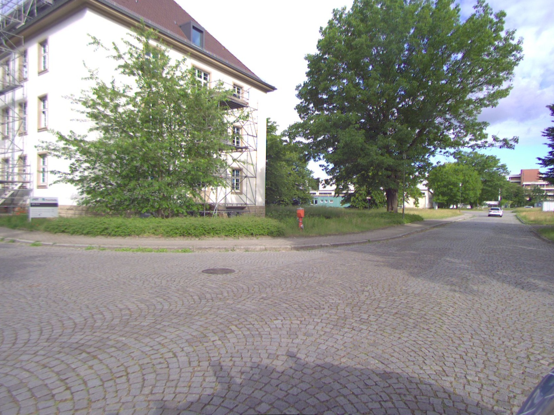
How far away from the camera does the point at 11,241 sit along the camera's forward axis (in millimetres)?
12911

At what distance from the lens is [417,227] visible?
22.7 meters

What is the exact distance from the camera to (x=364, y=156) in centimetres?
2446

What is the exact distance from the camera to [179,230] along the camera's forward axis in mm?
13434

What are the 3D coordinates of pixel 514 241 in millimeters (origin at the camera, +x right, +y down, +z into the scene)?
(10251, 1416, 14657)

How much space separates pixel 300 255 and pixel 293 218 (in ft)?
22.6

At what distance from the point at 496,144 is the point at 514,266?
72.9 ft

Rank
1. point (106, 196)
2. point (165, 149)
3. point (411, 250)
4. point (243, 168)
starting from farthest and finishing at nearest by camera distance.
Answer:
point (243, 168)
point (165, 149)
point (106, 196)
point (411, 250)

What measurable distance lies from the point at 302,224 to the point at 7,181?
23.6m

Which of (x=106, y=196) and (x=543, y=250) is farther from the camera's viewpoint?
(x=106, y=196)

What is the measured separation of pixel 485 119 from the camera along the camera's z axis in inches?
930

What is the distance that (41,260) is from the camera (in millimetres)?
8618

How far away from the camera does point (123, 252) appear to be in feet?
35.9

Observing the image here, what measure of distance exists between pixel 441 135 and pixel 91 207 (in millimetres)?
26309

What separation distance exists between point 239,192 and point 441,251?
20.9 meters

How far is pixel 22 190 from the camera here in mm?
23645

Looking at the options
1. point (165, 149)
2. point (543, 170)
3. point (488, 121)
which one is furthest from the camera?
point (488, 121)

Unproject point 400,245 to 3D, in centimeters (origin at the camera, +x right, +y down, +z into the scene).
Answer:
(454, 134, 1257)

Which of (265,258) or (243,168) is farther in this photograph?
(243,168)

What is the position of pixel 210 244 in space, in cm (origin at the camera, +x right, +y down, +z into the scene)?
(-232, 125, 1210)

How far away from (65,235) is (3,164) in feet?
55.6

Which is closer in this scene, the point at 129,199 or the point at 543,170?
the point at 129,199

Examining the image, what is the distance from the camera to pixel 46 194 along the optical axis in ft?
71.1
